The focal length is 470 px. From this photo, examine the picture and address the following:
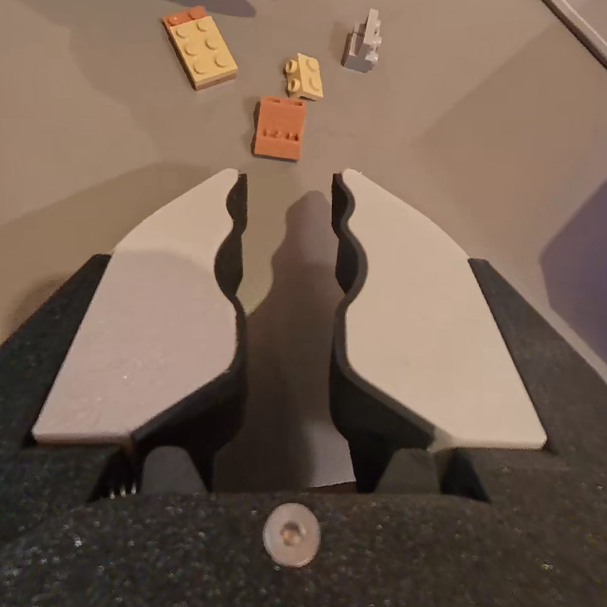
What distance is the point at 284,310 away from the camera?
153mm

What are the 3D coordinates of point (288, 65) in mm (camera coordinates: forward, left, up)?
(158, 6, 88)

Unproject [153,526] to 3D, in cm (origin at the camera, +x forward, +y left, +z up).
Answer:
(5.5, 1.6, -2.3)

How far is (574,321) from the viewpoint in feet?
0.555

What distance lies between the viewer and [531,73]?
181 millimetres

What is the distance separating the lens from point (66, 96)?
0.148 meters

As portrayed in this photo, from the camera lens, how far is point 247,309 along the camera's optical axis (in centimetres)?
15.1

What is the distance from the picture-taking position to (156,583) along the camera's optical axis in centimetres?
5.2

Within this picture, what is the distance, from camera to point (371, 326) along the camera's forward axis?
0.082 m

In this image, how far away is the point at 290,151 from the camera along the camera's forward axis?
15.4 centimetres

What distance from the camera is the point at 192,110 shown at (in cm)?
15.5

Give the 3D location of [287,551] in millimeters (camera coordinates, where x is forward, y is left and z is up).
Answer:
(59, 2, -26)
